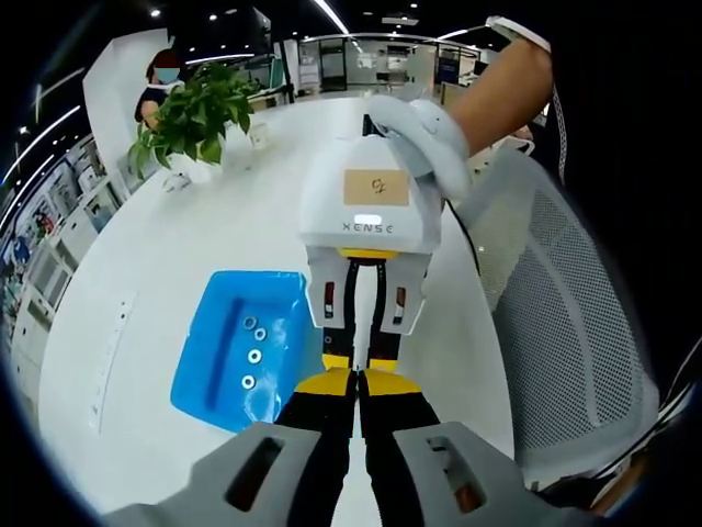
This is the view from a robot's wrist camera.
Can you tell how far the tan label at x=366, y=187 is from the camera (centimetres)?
9
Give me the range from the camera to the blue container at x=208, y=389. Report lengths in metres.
0.19
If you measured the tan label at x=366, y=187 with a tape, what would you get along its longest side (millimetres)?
25
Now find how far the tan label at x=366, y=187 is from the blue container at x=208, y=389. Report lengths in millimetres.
259
